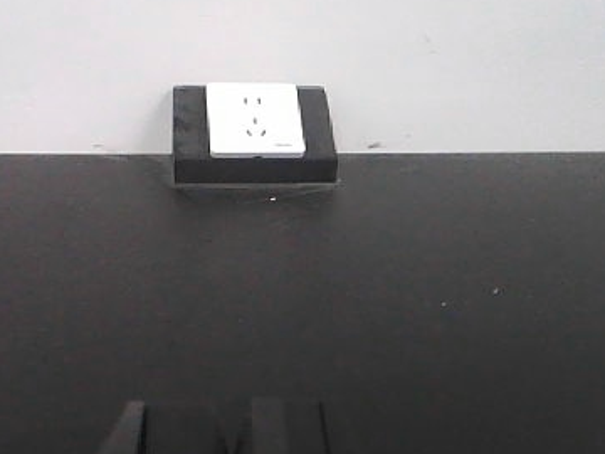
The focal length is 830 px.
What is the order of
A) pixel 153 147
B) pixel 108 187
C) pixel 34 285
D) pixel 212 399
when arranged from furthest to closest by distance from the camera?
pixel 153 147 → pixel 108 187 → pixel 34 285 → pixel 212 399

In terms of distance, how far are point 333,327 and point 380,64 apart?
38.4 centimetres

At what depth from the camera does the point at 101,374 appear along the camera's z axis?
44.6 cm

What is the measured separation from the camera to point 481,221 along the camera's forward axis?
699mm

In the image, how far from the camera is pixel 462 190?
76.4 cm

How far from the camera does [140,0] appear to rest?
75.8cm

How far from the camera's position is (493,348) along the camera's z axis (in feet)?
1.650

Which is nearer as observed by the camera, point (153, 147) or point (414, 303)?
point (414, 303)

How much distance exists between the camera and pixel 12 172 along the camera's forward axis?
738 mm

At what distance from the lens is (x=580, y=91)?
872 millimetres

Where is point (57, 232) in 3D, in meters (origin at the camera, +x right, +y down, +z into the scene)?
(-0.187, 0.004, 0.622)

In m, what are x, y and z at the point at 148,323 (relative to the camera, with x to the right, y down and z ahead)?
(-0.095, 0.059, 0.503)

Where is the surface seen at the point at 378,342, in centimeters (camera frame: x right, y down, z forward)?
(4.5, 6.9, 50.0)

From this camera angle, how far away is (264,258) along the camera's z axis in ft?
1.981

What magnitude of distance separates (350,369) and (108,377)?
0.444ft

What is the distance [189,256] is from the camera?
598mm

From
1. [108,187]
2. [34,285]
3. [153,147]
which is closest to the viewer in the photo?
[34,285]

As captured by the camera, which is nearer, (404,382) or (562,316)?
(404,382)

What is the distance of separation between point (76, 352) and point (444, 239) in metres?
0.311

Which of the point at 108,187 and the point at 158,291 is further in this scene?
the point at 108,187

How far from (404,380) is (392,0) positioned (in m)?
0.451

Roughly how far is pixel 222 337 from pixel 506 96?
48.6 centimetres

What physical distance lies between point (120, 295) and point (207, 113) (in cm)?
27.6
